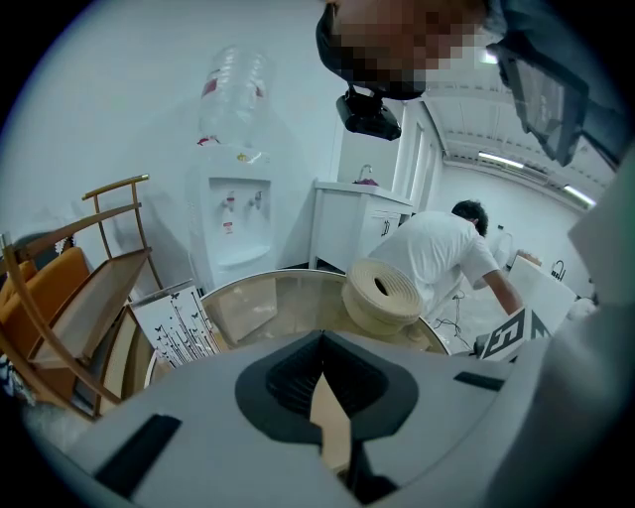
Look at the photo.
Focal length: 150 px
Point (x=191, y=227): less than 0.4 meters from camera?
no

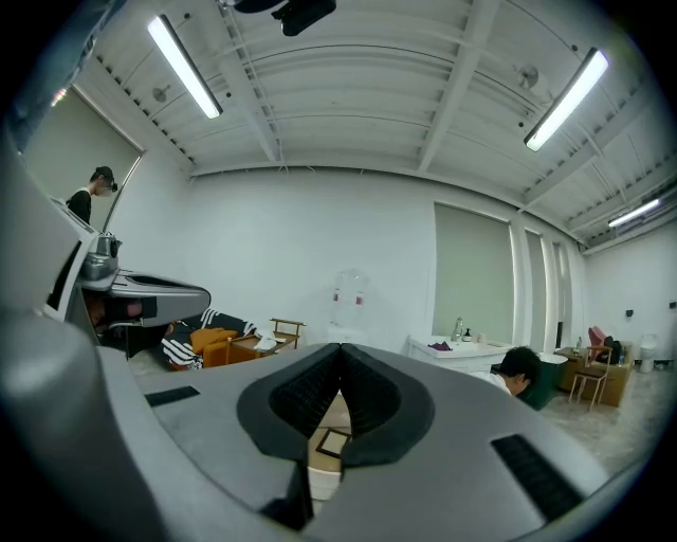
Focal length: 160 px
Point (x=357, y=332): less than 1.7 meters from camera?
yes

